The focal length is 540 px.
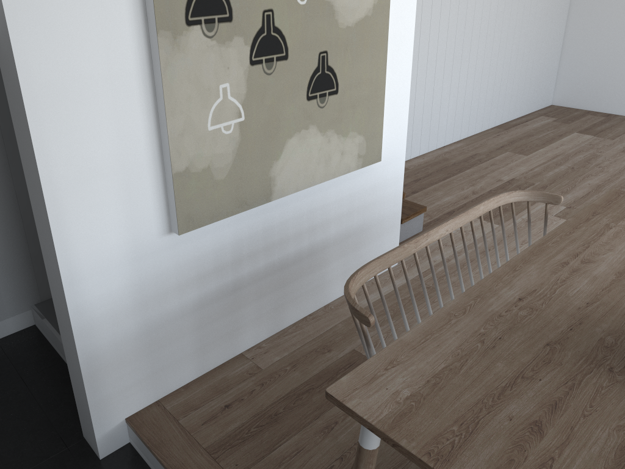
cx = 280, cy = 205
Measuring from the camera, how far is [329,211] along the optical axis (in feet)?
9.50

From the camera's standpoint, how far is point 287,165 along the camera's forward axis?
2495 millimetres

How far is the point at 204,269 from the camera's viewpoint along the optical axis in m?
2.41

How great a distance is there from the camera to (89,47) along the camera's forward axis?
180 centimetres

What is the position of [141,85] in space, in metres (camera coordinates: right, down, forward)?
(-0.51, -0.44, 1.96)

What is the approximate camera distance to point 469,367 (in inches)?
59.1

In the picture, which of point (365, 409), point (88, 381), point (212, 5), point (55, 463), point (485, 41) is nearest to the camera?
point (365, 409)

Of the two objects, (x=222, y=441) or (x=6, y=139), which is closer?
(x=222, y=441)

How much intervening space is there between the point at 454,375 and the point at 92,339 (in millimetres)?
1384

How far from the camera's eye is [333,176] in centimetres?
274

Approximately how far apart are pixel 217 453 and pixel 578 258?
160cm

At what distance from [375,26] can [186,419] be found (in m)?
2.02

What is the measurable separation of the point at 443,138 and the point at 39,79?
15.6 feet

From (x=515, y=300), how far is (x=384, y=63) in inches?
56.5

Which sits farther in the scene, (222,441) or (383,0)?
(383,0)

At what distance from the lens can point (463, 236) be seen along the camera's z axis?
90.4 inches

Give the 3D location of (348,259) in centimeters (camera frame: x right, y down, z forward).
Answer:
(39, 31, 314)

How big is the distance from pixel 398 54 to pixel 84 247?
1896mm

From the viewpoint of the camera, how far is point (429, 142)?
18.4ft

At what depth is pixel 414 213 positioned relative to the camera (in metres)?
3.80

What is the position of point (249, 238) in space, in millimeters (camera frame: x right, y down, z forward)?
(-148, 156, 2552)

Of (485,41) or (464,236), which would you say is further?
(485,41)

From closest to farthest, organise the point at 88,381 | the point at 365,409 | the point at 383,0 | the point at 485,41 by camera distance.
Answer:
the point at 365,409, the point at 88,381, the point at 383,0, the point at 485,41
